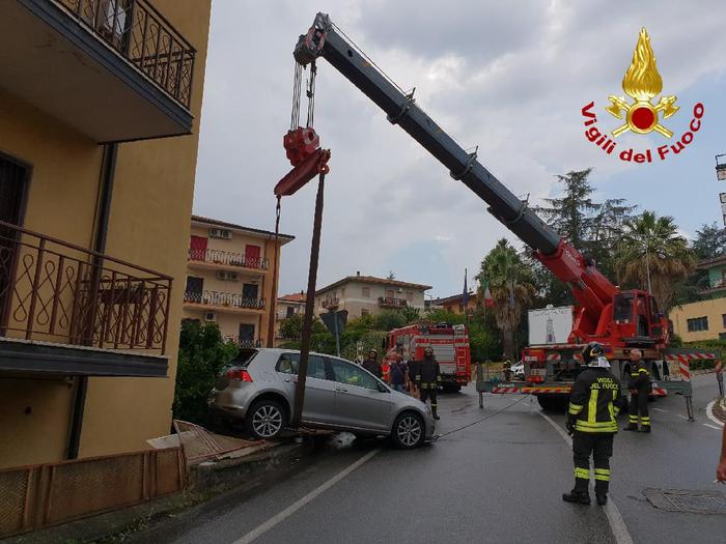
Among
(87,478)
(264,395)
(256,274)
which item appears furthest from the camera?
(256,274)

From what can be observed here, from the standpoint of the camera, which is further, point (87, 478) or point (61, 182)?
point (61, 182)

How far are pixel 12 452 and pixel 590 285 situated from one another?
1458cm

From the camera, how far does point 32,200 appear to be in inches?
248

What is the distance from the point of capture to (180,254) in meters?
8.94

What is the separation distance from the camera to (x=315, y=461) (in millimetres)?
8953

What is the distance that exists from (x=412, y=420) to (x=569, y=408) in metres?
3.98

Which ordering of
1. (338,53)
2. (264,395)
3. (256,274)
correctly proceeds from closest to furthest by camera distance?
(264,395) → (338,53) → (256,274)

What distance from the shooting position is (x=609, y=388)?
21.9 feet

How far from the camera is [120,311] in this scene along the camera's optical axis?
6496mm

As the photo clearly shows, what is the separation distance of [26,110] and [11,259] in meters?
1.97

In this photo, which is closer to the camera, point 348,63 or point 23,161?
point 23,161

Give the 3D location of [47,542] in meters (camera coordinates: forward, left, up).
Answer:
(4.94, 2.65, -2.27)

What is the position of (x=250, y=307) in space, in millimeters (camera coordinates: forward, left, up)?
(47094, 8991, -2818)

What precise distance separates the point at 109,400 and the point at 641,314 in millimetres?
13802

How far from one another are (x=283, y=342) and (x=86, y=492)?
5032 cm

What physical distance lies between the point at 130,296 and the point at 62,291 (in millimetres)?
716

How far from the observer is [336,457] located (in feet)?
30.4

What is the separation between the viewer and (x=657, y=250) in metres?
35.8

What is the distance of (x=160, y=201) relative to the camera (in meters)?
8.52

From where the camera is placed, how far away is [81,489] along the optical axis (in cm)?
555

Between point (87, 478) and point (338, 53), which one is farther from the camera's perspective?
point (338, 53)

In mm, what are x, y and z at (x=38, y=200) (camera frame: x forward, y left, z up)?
(6398, 3519, 777)
